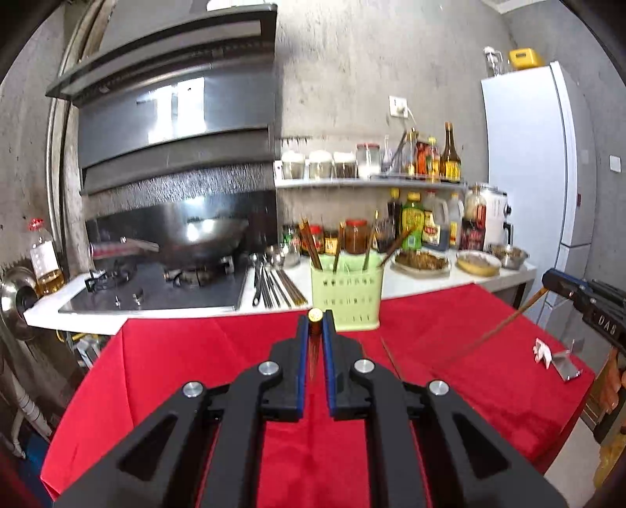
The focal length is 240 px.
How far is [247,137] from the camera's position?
2.470ft

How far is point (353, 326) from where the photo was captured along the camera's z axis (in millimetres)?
471

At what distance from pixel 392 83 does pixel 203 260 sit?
999 millimetres

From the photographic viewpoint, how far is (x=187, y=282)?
67.5 centimetres

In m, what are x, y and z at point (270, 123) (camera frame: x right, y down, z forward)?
(-0.144, -0.487, 0.731)

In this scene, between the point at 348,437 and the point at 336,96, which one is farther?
the point at 336,96

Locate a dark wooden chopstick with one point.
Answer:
(314, 315)

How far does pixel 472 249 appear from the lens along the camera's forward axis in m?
0.819

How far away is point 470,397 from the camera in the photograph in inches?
10.51

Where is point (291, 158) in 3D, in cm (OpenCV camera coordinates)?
(-6.8, -34.7, 73.9)

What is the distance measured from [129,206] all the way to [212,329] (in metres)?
0.734

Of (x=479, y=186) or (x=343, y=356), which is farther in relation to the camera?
(x=479, y=186)

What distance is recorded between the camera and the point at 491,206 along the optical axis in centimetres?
78.7

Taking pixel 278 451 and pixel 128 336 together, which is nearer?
pixel 278 451

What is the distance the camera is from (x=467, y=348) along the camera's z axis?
0.372 metres

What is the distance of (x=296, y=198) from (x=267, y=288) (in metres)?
0.401

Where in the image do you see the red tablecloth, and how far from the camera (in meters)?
(176, 364), 0.363 meters

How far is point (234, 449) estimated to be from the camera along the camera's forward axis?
0.140 feet

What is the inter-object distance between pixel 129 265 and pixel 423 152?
1.247 m
